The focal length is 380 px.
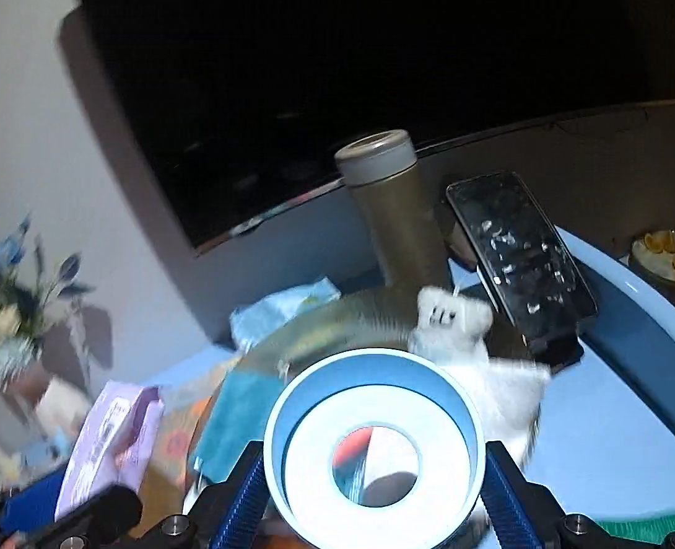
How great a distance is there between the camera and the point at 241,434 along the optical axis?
0.741 ft

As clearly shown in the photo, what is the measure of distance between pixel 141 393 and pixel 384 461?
14.3cm

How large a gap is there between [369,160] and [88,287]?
453 millimetres

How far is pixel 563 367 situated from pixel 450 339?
113 mm

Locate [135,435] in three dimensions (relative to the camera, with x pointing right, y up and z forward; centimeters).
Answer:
(-8.0, -5.8, 12.4)

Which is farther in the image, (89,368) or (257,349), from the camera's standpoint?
(89,368)

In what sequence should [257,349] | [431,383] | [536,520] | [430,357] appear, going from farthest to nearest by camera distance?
1. [257,349]
2. [430,357]
3. [431,383]
4. [536,520]

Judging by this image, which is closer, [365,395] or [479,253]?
[365,395]

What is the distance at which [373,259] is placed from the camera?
0.560 m

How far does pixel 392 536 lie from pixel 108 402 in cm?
11.9

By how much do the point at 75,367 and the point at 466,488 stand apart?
67.6 centimetres

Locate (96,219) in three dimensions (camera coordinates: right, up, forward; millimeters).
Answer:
(-338, 93, 460)

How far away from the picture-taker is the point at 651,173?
543mm

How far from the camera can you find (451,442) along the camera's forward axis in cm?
10.5

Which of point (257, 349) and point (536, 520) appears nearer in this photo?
point (536, 520)

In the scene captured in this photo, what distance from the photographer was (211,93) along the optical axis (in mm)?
342

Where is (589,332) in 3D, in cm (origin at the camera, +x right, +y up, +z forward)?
(22.9, -4.3, 29.0)

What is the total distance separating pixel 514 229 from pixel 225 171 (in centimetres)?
28.3

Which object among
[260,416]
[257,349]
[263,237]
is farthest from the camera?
[263,237]

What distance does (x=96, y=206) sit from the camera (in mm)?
454

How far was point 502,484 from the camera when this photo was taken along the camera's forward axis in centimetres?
8.1

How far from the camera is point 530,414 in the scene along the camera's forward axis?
17.8 cm

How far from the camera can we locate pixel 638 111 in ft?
1.591
